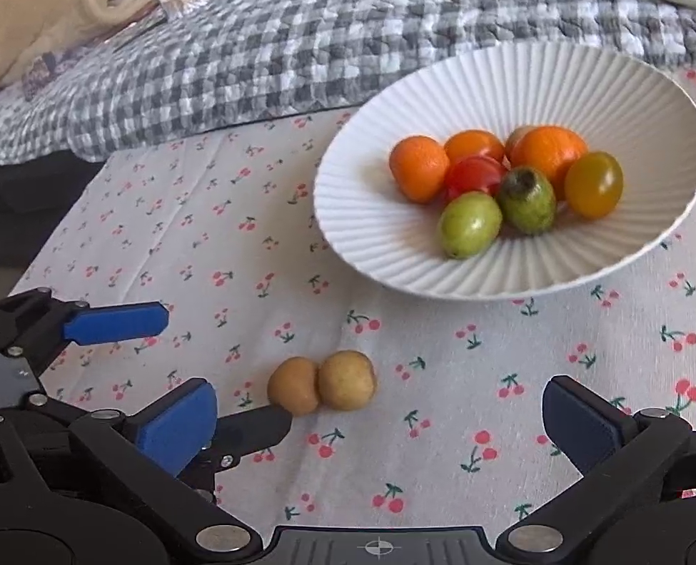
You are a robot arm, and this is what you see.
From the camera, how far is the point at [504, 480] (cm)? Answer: Roughly 19.8 cm.
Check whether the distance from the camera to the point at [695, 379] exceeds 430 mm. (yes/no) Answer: No.
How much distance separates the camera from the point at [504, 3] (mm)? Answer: Roughly 361 mm.
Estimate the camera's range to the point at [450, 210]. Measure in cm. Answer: Roughly 24.7 cm.
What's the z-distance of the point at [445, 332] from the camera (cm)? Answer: Roughly 25.7 cm.
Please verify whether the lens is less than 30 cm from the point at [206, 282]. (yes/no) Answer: No.
